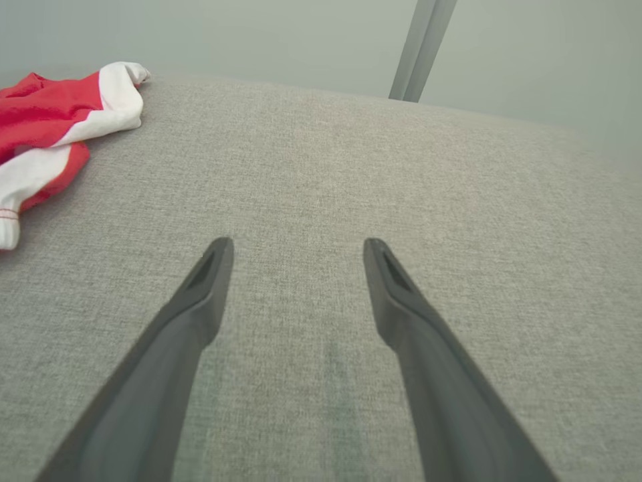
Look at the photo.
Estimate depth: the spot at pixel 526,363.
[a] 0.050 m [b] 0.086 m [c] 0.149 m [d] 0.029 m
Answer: c
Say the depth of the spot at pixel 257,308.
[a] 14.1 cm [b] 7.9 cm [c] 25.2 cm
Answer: a
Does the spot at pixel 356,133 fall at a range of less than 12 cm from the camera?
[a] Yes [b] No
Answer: b
